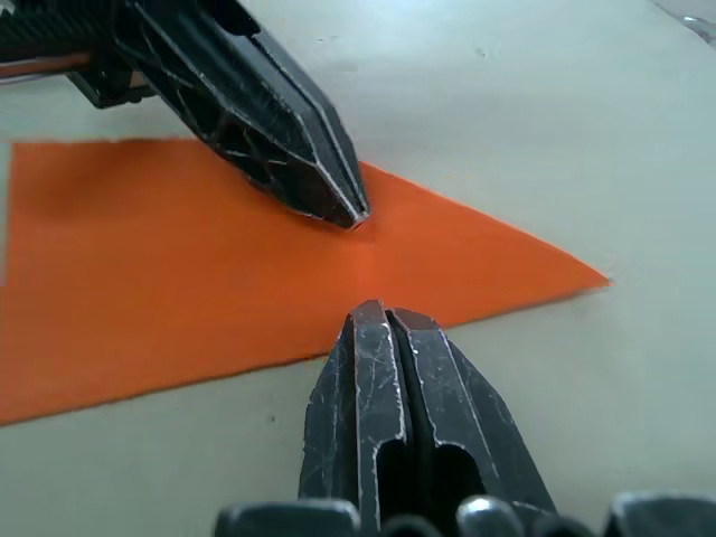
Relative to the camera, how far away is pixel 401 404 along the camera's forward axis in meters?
0.063

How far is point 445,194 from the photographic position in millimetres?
145

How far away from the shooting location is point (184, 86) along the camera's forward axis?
111 mm

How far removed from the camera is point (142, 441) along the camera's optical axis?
0.304ft

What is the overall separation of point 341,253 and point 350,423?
0.219ft

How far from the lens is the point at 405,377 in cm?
7.0

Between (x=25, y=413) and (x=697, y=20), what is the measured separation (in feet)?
1.226

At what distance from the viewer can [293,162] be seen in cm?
11.3

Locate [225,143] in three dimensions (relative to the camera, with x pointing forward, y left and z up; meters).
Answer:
(0.117, 0.036, 0.033)

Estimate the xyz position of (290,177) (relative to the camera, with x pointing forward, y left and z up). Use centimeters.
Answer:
(11.8, 1.8, 2.4)

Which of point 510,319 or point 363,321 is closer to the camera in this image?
point 363,321

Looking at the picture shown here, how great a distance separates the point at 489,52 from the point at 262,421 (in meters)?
0.209

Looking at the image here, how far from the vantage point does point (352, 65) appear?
0.651 feet

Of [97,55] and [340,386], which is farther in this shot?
[97,55]

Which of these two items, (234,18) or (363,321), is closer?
(363,321)

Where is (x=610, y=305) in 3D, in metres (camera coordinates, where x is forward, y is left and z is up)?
(0.126, -0.073, -0.012)

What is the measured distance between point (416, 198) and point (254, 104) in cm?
5.6

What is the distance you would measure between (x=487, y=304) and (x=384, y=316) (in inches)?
1.53

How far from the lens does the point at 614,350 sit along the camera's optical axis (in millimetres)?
117

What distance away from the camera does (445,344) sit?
76 millimetres
